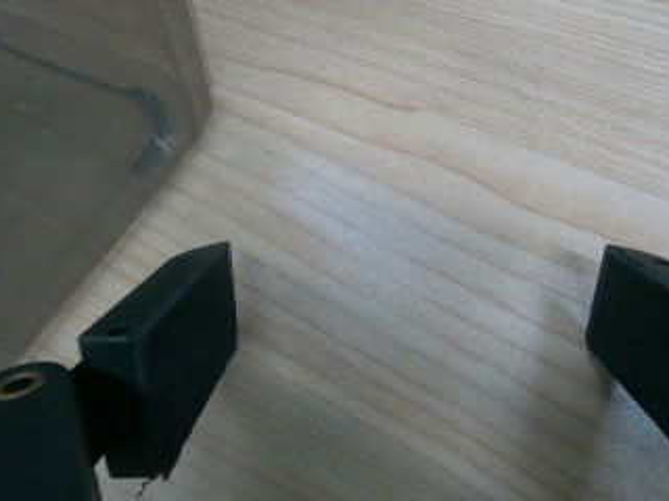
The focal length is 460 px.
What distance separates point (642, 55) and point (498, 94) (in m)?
0.05

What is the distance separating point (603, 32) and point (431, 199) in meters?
0.09

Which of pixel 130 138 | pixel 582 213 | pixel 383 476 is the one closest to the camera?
pixel 383 476

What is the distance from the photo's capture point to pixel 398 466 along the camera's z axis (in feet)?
0.29

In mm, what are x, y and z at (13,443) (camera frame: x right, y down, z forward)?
(-34, 21, 51)

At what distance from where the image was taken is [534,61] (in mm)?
140

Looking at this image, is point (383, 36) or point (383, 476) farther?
point (383, 36)

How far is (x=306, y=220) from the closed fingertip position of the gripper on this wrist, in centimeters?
2.9

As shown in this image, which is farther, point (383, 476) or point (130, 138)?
point (130, 138)

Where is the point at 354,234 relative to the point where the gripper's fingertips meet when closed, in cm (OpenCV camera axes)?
(-1.2, -1.0, 0.3)

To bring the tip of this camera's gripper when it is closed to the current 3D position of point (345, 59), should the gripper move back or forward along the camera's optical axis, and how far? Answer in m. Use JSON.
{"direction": "forward", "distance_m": 0.033}

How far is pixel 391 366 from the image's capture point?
0.10 metres

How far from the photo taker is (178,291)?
0.235ft

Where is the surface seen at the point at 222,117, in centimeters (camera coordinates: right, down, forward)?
(-3.3, -3.9, 13.6)

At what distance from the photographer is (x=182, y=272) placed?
0.08 m

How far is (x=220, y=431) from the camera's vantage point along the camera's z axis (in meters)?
0.10

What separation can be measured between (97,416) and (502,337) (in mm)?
79

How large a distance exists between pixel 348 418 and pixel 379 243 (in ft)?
0.14

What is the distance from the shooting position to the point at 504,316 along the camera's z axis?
10.2 centimetres

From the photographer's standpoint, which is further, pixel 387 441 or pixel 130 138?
pixel 130 138

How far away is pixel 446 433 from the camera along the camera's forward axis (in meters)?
0.09

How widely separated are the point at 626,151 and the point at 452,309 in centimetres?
7.1

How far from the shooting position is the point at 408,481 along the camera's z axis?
88 mm

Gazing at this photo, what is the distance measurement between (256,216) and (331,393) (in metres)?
0.05

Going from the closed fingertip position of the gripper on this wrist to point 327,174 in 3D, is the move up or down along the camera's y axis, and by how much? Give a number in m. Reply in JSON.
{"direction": "up", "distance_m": 0.027}

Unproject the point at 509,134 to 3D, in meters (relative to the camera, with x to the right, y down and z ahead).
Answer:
(0.050, -0.033, 0.126)

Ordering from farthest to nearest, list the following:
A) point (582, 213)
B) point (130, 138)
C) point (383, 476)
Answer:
1. point (130, 138)
2. point (582, 213)
3. point (383, 476)
